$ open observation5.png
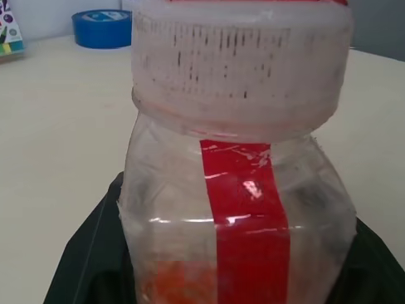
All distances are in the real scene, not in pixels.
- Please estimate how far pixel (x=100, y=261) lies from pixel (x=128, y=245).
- That's roughly 6 millimeters.
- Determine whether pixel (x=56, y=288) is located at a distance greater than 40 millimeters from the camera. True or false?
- true
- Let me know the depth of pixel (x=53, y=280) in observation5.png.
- 59 millimeters.
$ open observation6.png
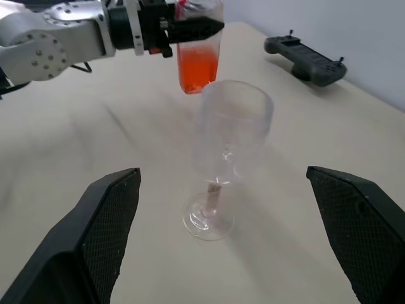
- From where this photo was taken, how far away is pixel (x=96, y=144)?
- Roughly 385 millimeters from the viewpoint.
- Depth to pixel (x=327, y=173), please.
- The camera is 91 millimeters from pixel (x=327, y=173).
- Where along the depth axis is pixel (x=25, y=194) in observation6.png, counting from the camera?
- The depth is 313 millimeters.
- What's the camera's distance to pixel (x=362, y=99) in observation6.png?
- Roughly 575 millimeters.
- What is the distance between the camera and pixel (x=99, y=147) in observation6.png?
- Its depth is about 382 millimeters.
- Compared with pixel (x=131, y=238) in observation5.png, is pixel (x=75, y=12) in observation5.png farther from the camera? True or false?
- true
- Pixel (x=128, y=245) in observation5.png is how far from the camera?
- That's 63 millimeters.
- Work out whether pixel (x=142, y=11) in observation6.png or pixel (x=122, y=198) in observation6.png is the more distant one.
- Pixel (x=142, y=11) in observation6.png is more distant.
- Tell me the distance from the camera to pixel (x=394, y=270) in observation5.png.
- Somewhere near 67 millimeters.
